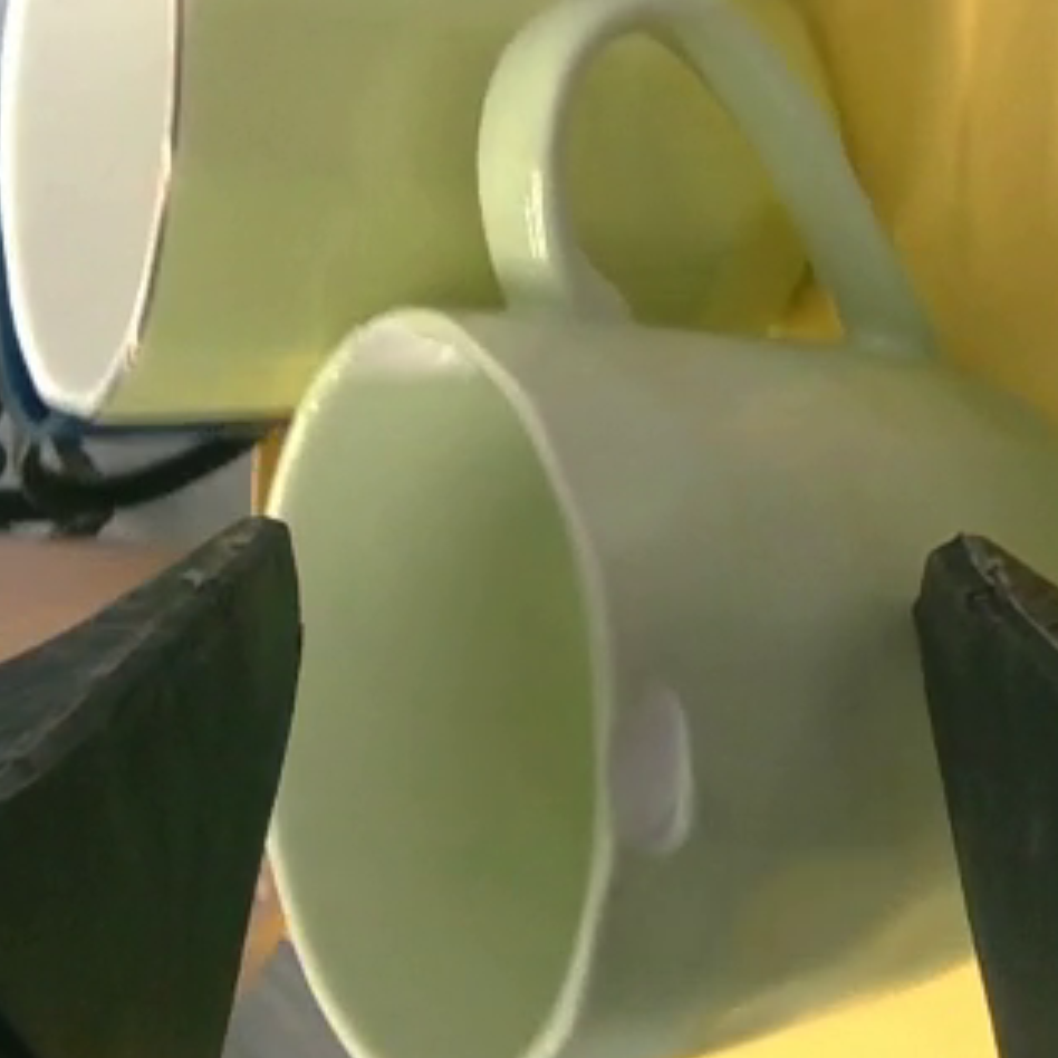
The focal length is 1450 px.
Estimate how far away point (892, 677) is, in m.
0.144
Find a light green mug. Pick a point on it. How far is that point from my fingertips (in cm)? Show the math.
Where the fingertips would meet: pixel (606, 559), depth ~ 14.9 cm
Light green mug: pixel (607, 835), depth ~ 12.4 cm
Ahead = object depth - fingertip depth = 12.4 - 14.9 = -2.5 cm
Right of the fingertips ~ 0.1 cm
Down from the fingertips ~ 2.1 cm
Total distance = sqrt(ahead**2 + right**2 + down**2) = sqrt((-2.5)**2 + 0.1**2 + 2.1**2) = 3.3 cm
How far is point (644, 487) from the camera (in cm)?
13.4
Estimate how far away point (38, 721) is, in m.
0.092
